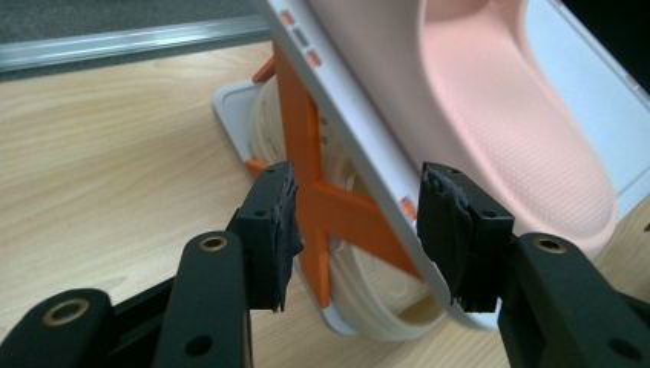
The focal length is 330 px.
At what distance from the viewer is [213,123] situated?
0.321m

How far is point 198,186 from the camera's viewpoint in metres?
0.292

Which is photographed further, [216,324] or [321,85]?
[321,85]

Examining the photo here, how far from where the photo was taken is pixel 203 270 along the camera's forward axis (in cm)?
6.4

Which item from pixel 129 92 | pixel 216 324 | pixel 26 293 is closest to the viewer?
pixel 216 324

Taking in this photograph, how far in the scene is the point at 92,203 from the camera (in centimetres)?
26.0

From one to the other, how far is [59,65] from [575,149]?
127.7cm

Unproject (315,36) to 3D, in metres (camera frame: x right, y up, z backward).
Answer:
(-0.005, 0.073, -0.164)

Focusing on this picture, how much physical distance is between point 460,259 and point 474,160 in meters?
0.079

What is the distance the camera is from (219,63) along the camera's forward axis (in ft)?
1.154

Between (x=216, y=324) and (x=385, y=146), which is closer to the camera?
(x=216, y=324)

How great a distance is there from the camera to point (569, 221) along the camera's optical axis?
170mm

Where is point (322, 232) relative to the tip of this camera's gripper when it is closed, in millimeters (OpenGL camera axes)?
(-12, -30, -111)

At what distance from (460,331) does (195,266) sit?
1.029 ft

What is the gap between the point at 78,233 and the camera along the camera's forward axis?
0.814ft

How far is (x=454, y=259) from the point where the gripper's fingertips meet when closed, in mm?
39

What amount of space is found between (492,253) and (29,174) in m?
0.322

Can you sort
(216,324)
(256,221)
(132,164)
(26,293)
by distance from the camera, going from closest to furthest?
(216,324) → (256,221) → (26,293) → (132,164)

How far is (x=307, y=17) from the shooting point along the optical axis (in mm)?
165

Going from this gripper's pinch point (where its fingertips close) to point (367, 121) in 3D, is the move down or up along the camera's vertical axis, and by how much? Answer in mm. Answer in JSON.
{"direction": "up", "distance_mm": 31}

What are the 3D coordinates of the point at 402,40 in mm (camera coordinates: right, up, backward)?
(33, 61, -141)

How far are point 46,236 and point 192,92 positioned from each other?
0.562ft

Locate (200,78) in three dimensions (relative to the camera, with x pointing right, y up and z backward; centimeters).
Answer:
(-12.7, 10.7, -33.7)

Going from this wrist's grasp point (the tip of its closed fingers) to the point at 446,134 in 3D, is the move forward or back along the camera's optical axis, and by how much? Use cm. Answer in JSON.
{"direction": "forward", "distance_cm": 3.3}

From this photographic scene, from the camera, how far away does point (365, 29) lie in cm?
14.8

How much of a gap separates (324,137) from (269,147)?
0.107 m

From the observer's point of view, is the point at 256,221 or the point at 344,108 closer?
the point at 256,221
